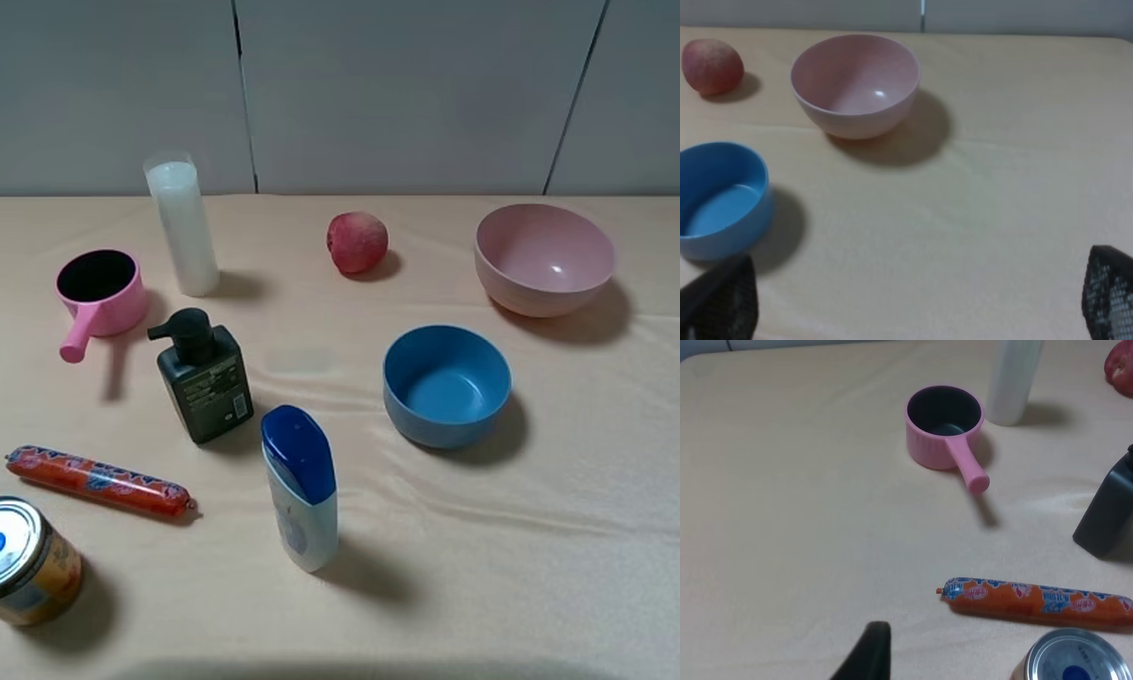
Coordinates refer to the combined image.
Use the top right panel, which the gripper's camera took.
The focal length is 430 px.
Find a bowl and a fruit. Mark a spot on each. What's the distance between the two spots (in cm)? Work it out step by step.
Bowl: pixel (855, 85), depth ≈ 56.5 cm
Fruit: pixel (712, 65), depth ≈ 53.3 cm
Gap across the image ≈ 17.1 cm
Depth gap = 56.5 − 53.3 = 3.2 cm
Straight-line distance = √(gap across the image² + depth gap²) = √(17.1² + 3.2²) = 17.4 cm
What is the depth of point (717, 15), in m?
0.685
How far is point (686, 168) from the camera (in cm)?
44.2
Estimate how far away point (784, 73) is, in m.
0.607
